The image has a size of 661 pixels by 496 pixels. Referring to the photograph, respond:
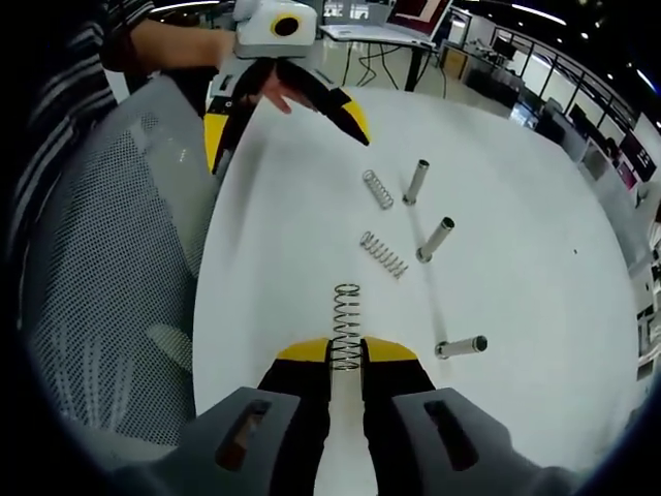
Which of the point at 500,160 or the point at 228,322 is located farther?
the point at 500,160

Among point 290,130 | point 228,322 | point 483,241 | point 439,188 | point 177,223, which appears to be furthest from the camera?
point 290,130

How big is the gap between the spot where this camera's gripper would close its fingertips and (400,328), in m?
0.07

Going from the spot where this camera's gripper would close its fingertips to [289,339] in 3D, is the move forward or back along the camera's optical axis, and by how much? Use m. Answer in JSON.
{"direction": "forward", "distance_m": 0.036}

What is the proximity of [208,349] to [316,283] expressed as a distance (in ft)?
0.39

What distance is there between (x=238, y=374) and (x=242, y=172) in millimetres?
239

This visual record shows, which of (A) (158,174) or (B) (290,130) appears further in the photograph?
(B) (290,130)

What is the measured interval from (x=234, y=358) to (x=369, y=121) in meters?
0.39

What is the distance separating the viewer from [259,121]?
332mm

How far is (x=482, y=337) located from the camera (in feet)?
0.38

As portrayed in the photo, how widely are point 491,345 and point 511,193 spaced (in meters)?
0.26

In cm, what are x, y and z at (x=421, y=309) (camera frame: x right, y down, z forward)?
(7.4, 5.8, 17.9)

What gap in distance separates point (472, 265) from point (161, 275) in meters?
0.33

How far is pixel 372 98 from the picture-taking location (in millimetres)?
400

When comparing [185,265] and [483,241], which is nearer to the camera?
[185,265]

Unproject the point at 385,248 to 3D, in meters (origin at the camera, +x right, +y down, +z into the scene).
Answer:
(0.045, 0.004, 0.209)

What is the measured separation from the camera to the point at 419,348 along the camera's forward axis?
161 millimetres

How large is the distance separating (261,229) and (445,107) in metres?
0.52

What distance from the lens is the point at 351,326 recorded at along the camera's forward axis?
0.17 meters

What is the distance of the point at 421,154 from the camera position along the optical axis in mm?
296

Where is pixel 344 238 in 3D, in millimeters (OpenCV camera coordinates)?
(5, -6, 213)

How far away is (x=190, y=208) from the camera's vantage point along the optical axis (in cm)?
21.5

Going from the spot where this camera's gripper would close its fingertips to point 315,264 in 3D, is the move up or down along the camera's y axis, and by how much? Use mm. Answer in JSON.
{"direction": "up", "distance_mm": 44}

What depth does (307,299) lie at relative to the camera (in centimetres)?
18.1

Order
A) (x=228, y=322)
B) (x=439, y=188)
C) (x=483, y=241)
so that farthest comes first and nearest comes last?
(x=439, y=188) → (x=483, y=241) → (x=228, y=322)

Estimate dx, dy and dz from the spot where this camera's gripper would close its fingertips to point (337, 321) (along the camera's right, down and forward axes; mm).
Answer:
(-6, 1, 44)

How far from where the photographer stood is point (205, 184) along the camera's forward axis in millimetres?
238
